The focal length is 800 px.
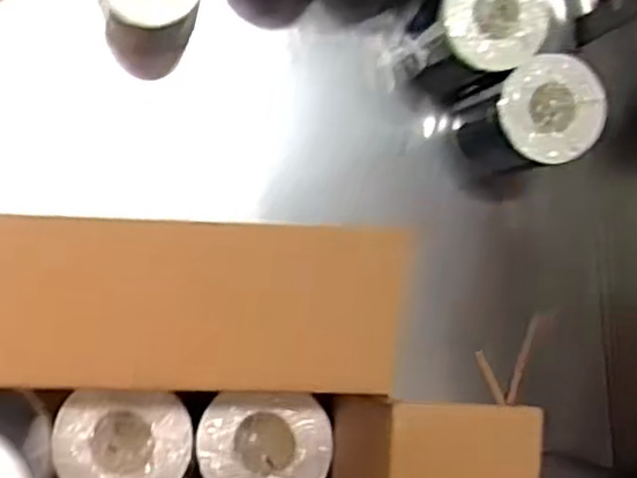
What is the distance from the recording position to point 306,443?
54.2 cm

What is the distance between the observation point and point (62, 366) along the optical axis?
1.482ft

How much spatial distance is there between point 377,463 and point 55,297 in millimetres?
211

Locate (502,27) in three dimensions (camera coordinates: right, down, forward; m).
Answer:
(0.149, -0.173, 0.689)

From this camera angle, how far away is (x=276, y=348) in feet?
1.454

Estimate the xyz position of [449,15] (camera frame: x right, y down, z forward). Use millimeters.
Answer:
(107, -186, 697)

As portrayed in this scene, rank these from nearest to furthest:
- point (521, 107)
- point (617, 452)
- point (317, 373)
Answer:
point (317, 373) → point (521, 107) → point (617, 452)

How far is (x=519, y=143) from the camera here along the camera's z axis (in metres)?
0.713

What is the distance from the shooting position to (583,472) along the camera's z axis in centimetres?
74.0

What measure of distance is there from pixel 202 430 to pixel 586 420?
19.18 inches

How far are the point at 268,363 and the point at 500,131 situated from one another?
35.9cm

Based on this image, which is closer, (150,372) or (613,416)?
(150,372)

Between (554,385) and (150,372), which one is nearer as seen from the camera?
(150,372)

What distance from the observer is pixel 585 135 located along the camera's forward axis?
27.99 inches

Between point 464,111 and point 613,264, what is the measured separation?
0.208m

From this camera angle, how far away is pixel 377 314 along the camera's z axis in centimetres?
42.5

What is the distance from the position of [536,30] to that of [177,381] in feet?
1.483

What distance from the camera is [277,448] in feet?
1.823

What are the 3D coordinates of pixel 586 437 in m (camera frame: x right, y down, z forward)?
(0.276, 0.208, 0.859)

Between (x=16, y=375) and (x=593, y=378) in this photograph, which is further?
(x=593, y=378)

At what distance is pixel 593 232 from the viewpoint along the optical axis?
0.833 meters

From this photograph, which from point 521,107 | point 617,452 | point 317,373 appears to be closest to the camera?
point 317,373

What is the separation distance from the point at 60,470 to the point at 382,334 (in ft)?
0.805
